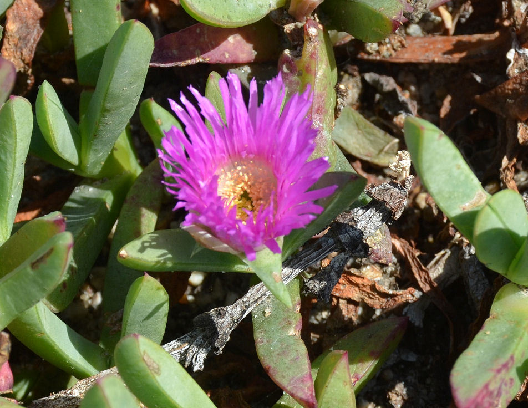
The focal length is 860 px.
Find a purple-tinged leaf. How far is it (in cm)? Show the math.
Location: (319, 86)
Opposite edges: (306, 21), (334, 171)
Size in pixels = √((334 − 306)² + (171 − 21)²) = 153 px
Physical size ≈ 3.7 cm
Distance from the camera = focal length × physical size / size in pixels = 860 × 3.7 / 153 = 20.8 cm
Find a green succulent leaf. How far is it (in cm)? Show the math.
Location: (127, 232)
Opposite edges: (102, 343), (155, 159)
Size in pixels = √((155 − 102)² + (343 − 159)²) = 191 px
Physical size ≈ 4.8 cm
Distance from the camera = focal length × physical size / size in pixels = 860 × 4.8 / 191 = 21.6 cm
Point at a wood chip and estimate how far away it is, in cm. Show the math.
Location: (450, 49)
Opposite edges: (359, 57), (511, 44)
Size in pixels = √((511 − 359)² + (57 − 44)²) = 153 px
Physical size ≈ 4.3 cm
Distance from the camera = focal length × physical size / size in pixels = 860 × 4.3 / 153 = 24.2 cm
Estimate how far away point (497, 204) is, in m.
0.18
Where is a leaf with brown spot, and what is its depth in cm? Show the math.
Location: (217, 45)
Opposite edges: (152, 52), (278, 39)
Size in pixels = √((278 − 152)² + (52 − 39)²) = 127 px
Physical size ≈ 3.2 cm
Distance from the camera = focal length × physical size / size in pixels = 860 × 3.2 / 127 = 21.7 cm
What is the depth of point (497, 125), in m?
0.24
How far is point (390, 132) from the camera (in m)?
0.25
